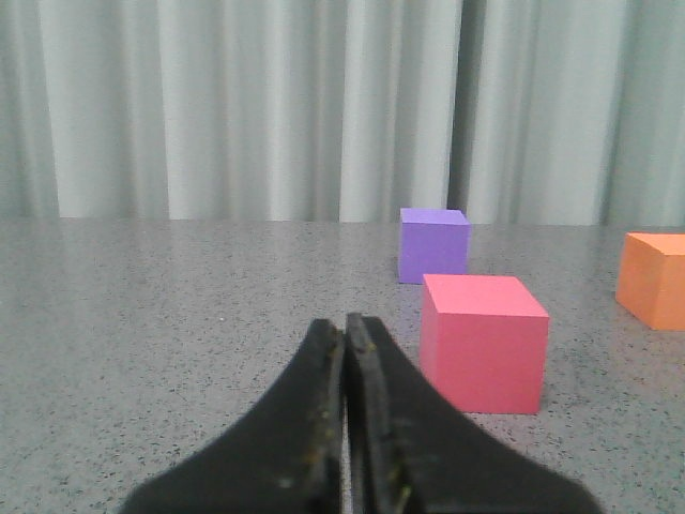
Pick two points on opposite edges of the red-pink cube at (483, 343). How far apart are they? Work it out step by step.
Real size ≈ 8.1 cm
Opposite edges: (480, 411), (487, 276)
Size in pixels = √((487 − 480)² + (411 − 276)²) = 135 px
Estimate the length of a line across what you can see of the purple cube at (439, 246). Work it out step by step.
Real size ≈ 6.1 cm
Opposite edges: (400, 245), (467, 248)
Size in pixels = √((467 − 400)² + (248 − 245)²) = 67 px
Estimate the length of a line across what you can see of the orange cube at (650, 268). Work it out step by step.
Real size ≈ 7.7 cm
Opposite edges: (650, 233), (650, 327)
Size in pixels = 327 − 233 = 94 px
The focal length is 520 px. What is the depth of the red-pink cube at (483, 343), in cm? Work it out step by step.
Depth = focal length × real size ÷ size in pixels = 520 × 8.1 ÷ 135 = 31.2 cm
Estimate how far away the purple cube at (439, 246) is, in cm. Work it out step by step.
Depth = focal length × real size ÷ size in pixels = 520 × 6.1 ÷ 67 = 47.3 cm
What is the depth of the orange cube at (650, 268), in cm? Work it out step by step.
Depth = focal length × real size ÷ size in pixels = 520 × 7.7 ÷ 94 = 42.6 cm
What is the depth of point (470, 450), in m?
0.063
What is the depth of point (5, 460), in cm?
25.3
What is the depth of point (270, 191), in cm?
72.1
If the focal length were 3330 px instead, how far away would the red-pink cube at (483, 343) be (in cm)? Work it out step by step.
Depth = focal length × real size ÷ size in pixels = 3330 × 8.1 ÷ 135 = 199.8 cm
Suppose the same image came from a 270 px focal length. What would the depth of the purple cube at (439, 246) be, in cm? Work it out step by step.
Depth = focal length × real size ÷ size in pixels = 270 × 6.1 ÷ 67 = 24.6 cm
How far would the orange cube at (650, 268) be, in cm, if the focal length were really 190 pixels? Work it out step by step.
Depth = focal length × real size ÷ size in pixels = 190 × 7.7 ÷ 94 = 15.6 cm
